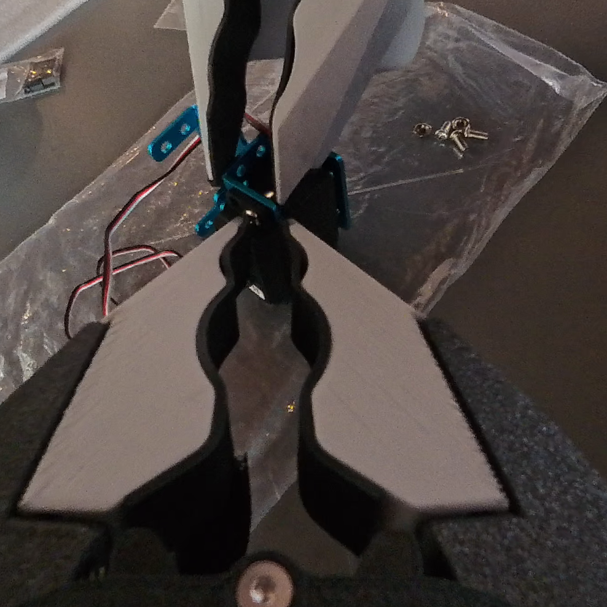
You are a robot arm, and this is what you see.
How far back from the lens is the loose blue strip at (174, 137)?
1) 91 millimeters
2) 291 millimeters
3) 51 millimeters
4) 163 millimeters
4) 163 millimeters
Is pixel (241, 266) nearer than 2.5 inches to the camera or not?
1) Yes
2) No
2) No
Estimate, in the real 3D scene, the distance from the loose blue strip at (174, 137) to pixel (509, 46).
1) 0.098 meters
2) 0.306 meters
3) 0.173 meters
3) 0.173 meters
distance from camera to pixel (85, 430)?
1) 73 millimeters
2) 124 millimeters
1) 73 millimeters
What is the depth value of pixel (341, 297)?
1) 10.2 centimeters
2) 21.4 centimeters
1) 10.2 centimeters
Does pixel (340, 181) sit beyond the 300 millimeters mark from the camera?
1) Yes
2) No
2) No
